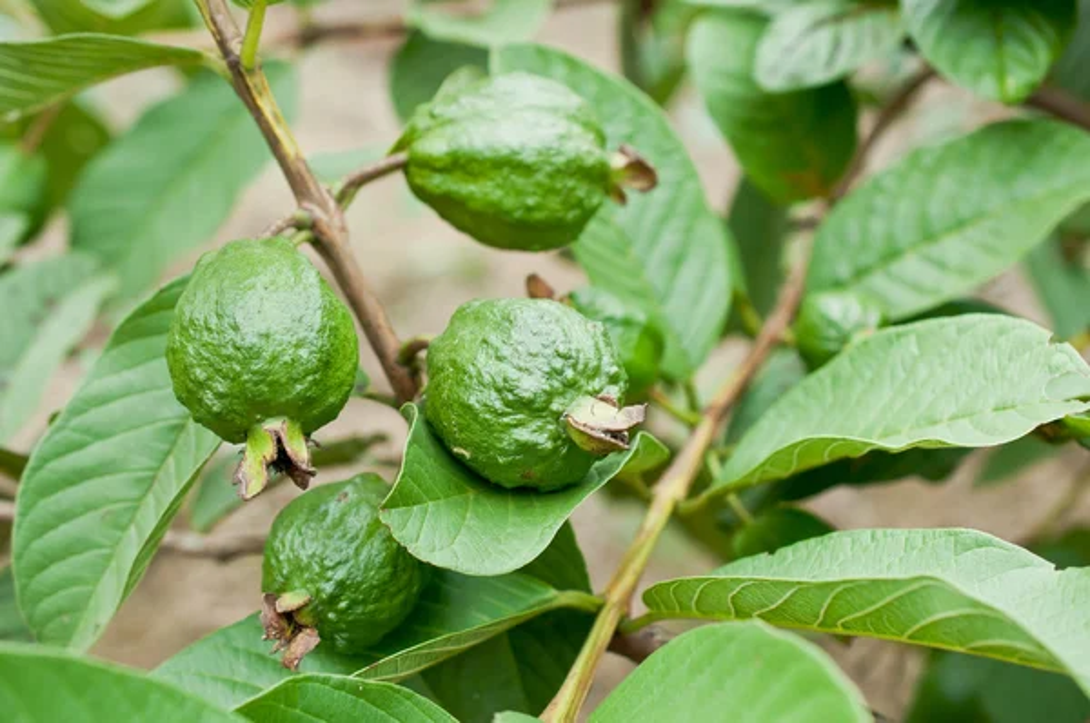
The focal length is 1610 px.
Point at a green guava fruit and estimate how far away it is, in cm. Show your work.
Pixel: (515, 160)
Edge pixels: (398, 140), (651, 186)
Size in pixels = sqrt((651 - 398)^2 + (186 - 140)^2) = 257 px
Physical size ≈ 6.1 cm
Depth = focal length * physical size / size in pixels = 1610 * 6.1 / 257 = 38.2 cm
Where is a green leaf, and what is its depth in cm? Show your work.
Pixel: (104, 484)
Edge pixels: (49, 640), (180, 280)
Size in pixels = sqrt((180 - 49)^2 + (640 - 280)^2) = 383 px
Physical size ≈ 9.2 cm
Depth = focal length * physical size / size in pixels = 1610 * 9.2 / 383 = 38.7 cm
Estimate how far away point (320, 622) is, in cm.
34.7
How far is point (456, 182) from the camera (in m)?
0.379
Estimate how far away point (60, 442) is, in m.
0.384
